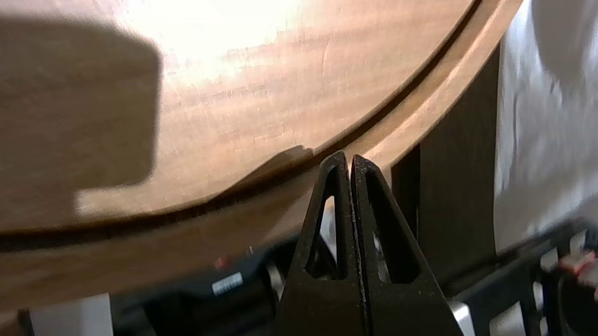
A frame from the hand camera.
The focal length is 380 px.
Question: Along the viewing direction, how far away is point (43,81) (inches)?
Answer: 3.9 inches.

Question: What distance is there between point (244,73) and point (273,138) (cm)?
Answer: 2.4 centimetres.

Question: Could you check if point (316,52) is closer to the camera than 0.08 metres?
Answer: No.

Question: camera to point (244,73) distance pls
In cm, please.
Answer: 12.2 centimetres.

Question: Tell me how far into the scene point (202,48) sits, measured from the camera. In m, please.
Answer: 0.114 metres.

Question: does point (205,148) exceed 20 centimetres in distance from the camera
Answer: No.

